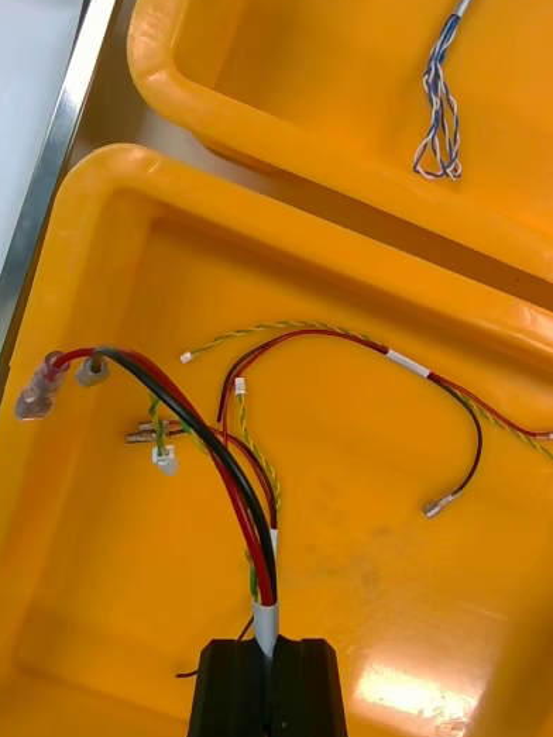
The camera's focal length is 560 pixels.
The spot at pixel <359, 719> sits 12.4 inches from the camera.
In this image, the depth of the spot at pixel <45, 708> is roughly 11.7 inches.
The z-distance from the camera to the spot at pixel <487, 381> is 10.9 inches.
